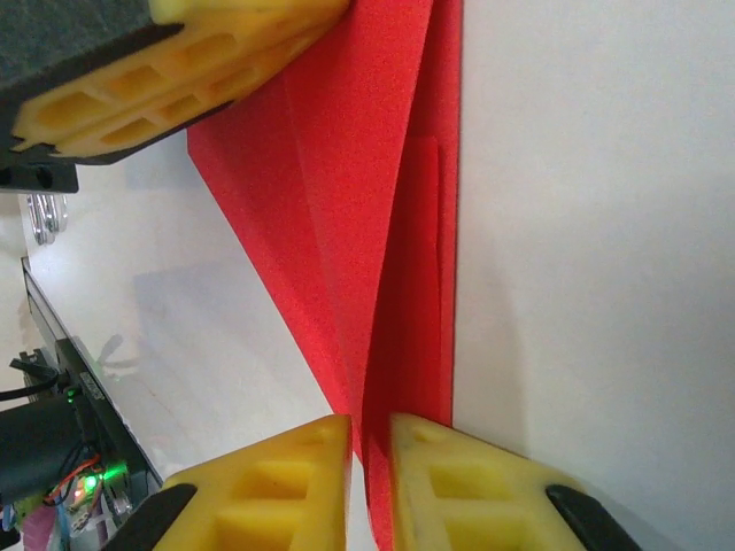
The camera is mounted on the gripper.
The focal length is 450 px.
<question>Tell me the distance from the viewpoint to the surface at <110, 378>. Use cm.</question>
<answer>Approx. 30.1 centimeters</answer>
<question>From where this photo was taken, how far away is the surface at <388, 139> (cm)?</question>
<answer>Approx. 7.8 centimeters</answer>
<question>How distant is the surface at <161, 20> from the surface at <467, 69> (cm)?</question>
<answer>Approx. 4.4 centimeters</answer>
